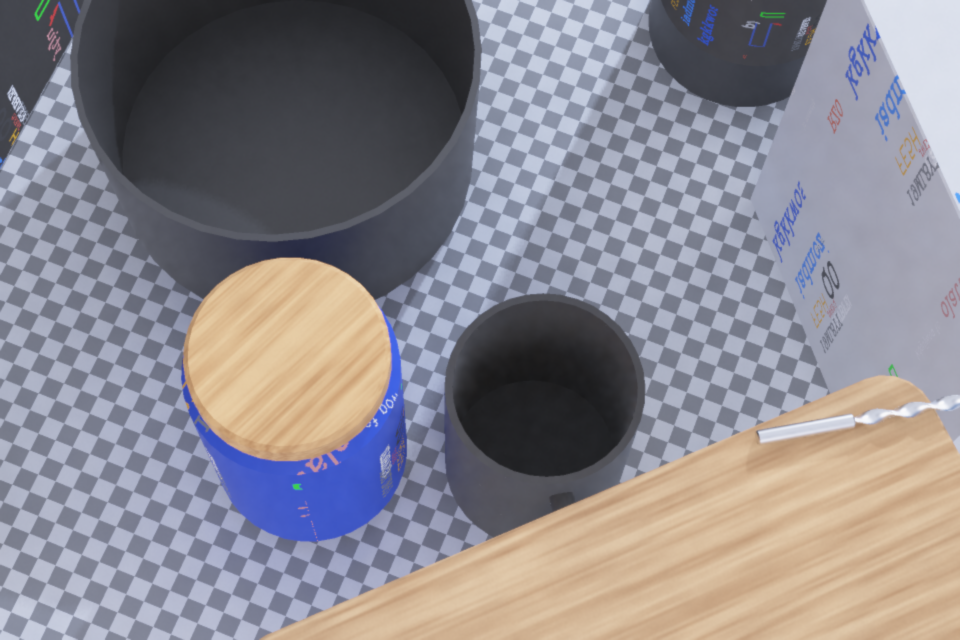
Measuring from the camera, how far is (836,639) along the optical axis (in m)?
0.489

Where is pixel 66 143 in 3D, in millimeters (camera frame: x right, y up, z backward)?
(-192, 82, -812)

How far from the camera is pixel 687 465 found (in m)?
0.506

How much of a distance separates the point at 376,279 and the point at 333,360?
13.0cm

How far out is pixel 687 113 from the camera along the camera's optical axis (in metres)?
0.823

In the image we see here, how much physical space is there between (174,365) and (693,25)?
0.276m

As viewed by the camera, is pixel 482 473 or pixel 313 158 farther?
pixel 313 158

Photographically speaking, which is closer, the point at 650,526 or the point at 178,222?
the point at 650,526

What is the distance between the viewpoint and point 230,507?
29.62 inches

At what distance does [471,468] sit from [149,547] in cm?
15.9

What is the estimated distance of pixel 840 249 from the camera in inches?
27.81

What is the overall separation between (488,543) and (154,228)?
0.285 metres

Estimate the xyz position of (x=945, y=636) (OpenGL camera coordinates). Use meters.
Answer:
(0.130, -0.089, -0.490)

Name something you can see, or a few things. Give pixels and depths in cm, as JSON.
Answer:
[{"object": "jar", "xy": [297, 397], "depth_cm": 63.3}]

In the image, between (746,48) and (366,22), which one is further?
(366,22)

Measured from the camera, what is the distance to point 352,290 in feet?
2.126

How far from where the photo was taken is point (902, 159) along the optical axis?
2.022ft

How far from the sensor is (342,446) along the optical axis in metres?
0.644
